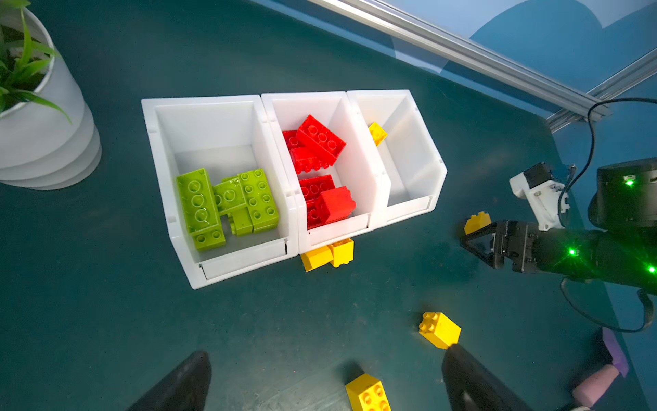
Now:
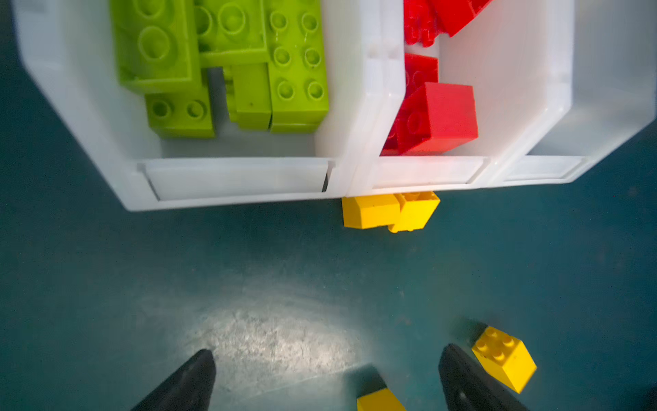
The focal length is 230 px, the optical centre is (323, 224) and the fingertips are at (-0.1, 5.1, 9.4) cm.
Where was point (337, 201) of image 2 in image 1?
[298, 257]
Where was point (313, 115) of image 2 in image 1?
[273, 220]
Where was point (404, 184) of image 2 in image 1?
[329, 238]
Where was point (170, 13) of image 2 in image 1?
[206, 202]
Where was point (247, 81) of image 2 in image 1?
[239, 215]
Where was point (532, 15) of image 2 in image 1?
[359, 153]
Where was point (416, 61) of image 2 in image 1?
[320, 179]
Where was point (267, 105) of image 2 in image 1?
[250, 223]
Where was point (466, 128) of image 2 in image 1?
[348, 205]
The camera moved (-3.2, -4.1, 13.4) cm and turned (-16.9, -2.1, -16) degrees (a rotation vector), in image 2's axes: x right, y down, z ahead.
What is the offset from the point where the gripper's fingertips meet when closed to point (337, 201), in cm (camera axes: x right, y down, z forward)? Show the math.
Same point in image 1: (298, 257)
Lens distortion: small
Without the rotation = (298, 257) rotated by (16.9, 2.1, 16) degrees = (308, 182)
Disparity in x = 308 - 337 = -29 px
Pixels from centre = 308 - 323 = -15 px
Depth = (focal length * move right - pixels from centre * move ahead) / disparity = (230 * (-3.2) - (-15) * 13.4) / (-29) = (-736 - (-201)) / (-29) = -535 / (-29) = 18.4 cm
Right of the camera = (x - centre x) * depth / focal length = (337 - 323) * 18.4 / 230 = 1.1 cm
Down from the camera = (y - centre y) * depth / focal length = (201 - 224) * 18.4 / 230 = -1.8 cm
From the fingertips = (right, down, depth) - fingertips = (1.1, -1.8, 18.4) - (-0.1, 5.1, 9.4) = (1.2, -6.9, 9.0) cm
Is that point where the fingertips would close? no
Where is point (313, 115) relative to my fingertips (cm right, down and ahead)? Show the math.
Same point in image 1: (273, 220)
Lens distortion: small, but non-square pixels can throw off triangulation
Depth ≈ 13.9 cm
Right of the camera ≈ -0.6 cm
Down from the camera ≈ -6.1 cm
From the fingertips = (right, down, depth) - fingertips = (-0.6, -6.1, 13.9) - (-0.1, 5.1, 9.4) = (-0.5, -11.2, 4.5) cm
Is that point where the fingertips would close? no
